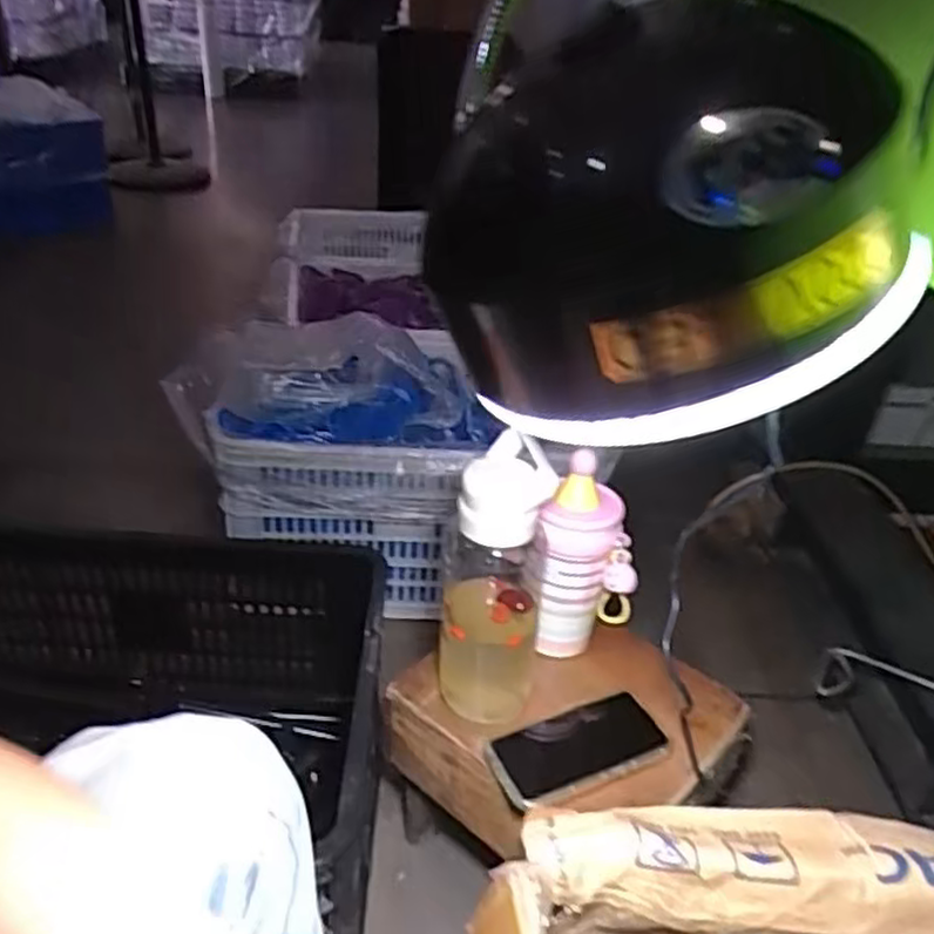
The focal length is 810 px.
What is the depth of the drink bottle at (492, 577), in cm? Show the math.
Opposite edges: (514, 431), (473, 723)
True size ~ 27.0 cm
Apparent size = sqrt((514 - 473)**2 + (723 - 431)**2) = 295 px
Depth = focal length * true size / apparent size = 810 * 27.0 / 295 = 74.1 cm
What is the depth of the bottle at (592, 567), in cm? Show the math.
Opposite edges: (586, 449), (579, 655)
True size ~ 20.3 cm
Apparent size = sqrt((586 - 579)**2 + (655 - 449)**2) = 206 px
Depth = focal length * true size / apparent size = 810 * 20.3 / 206 = 79.8 cm
